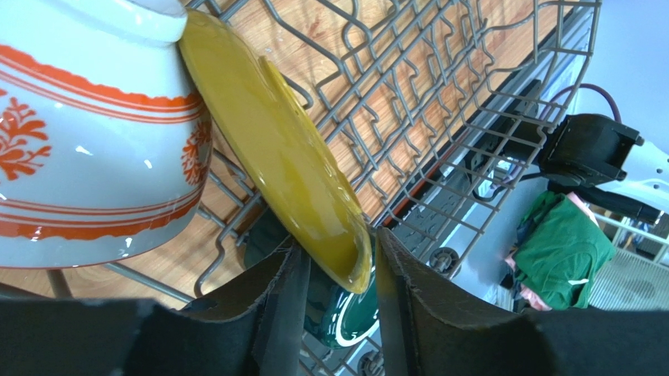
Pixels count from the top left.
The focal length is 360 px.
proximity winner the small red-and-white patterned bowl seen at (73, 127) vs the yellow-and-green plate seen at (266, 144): small red-and-white patterned bowl
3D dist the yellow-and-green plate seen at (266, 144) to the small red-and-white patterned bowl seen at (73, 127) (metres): 0.049
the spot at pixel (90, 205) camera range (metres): 0.090
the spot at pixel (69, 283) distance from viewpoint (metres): 0.200
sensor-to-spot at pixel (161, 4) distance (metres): 0.104
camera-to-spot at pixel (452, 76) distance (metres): 0.371
